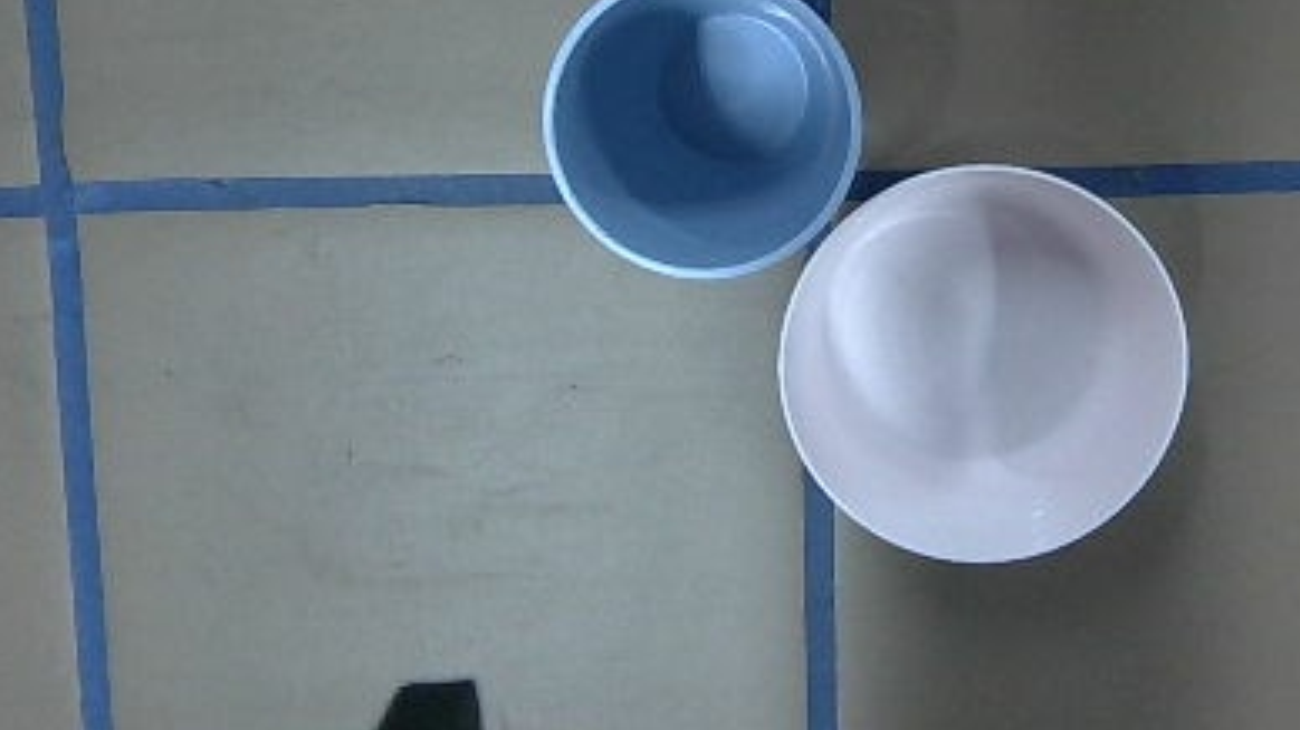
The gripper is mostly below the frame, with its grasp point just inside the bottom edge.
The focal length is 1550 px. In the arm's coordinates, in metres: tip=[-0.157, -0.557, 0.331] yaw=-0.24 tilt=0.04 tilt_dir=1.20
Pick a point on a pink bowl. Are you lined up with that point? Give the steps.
Pink bowl: pixel (983, 363)
Spot straight below the gripper: (869, 251)
Offset right in the image ≈ 0.036 m
Offset up in the image ≈ -0.038 m
Image right, in the arm's axes = (cos(yaw), sin(yaw)) = (cos(-0.24), sin(-0.24)) = (0.971, -0.238)
Image up, in the arm's axes = (-sin(yaw), cos(yaw)) = (0.238, 0.971)
Move = offset right × image right + offset up × image up = 0.036 × (0.971, -0.238) + (-0.038) × (0.238, 0.971) = (0.026, -0.045) m
New position = tip + move = (-0.157, -0.557) + (0.026, -0.045) = (-0.131, -0.602) m
Length of the move = √(0.026² + (-0.045)²) = 0.052 m
Lined up (within 0.02 m)? 0.052 ≥ 0.02, so no
